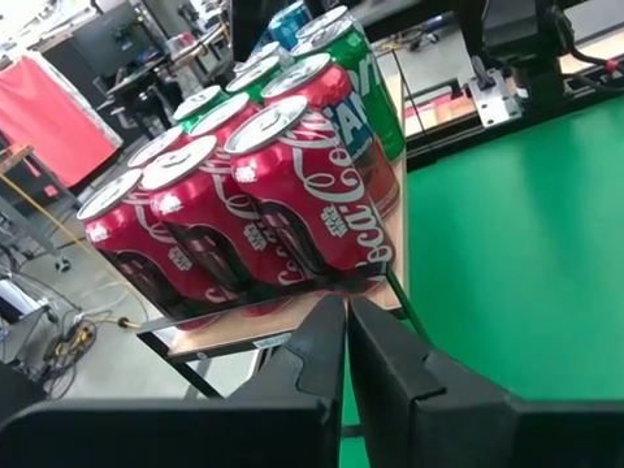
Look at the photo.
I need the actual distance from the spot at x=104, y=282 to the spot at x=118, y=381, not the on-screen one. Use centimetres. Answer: 122.2
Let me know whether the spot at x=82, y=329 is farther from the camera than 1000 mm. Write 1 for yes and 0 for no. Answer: 1
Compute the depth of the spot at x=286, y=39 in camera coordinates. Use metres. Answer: 0.484
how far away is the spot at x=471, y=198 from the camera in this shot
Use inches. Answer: 21.0
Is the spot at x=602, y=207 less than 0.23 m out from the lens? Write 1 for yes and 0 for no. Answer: 0
